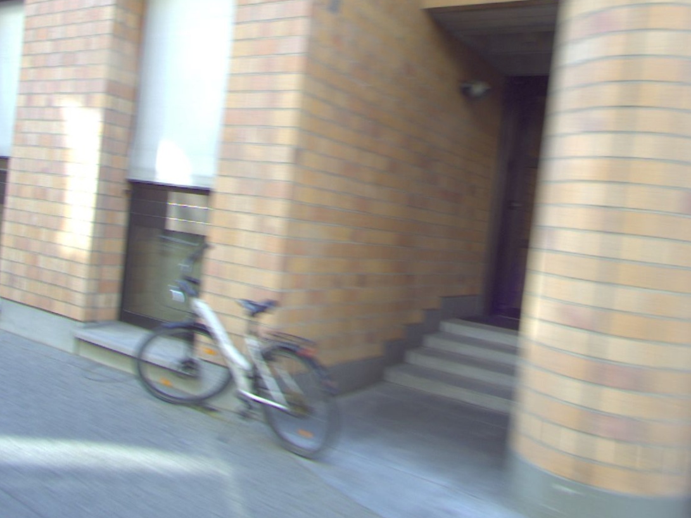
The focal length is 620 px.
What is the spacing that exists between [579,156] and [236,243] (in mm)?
2591

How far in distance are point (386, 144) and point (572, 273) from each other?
260 centimetres

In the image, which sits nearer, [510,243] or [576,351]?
[576,351]

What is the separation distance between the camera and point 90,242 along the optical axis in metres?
5.83

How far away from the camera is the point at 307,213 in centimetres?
470

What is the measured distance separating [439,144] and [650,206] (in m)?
3.42

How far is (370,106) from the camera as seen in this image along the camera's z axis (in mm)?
5179

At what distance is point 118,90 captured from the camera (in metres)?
5.81

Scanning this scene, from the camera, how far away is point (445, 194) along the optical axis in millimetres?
6543

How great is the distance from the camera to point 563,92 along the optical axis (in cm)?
344

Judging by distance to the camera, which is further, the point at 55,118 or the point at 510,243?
the point at 510,243

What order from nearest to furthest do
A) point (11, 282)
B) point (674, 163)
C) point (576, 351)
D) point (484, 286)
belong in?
1. point (674, 163)
2. point (576, 351)
3. point (11, 282)
4. point (484, 286)

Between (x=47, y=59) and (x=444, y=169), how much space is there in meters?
4.06

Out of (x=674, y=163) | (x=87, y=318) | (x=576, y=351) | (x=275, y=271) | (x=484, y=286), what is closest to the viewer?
(x=674, y=163)

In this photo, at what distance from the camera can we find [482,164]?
7268 mm

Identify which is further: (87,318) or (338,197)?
(87,318)

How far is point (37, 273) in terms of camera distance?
6.28 metres

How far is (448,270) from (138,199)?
3.25m

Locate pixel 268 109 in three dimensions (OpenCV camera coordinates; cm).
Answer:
(-55, -106, 461)

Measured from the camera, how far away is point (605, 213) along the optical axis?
124 inches

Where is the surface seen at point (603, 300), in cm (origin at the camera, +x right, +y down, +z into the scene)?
(132, 21, 312)

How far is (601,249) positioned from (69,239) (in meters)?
4.82

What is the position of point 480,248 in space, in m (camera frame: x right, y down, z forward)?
(1.64, -0.12, 7.48)
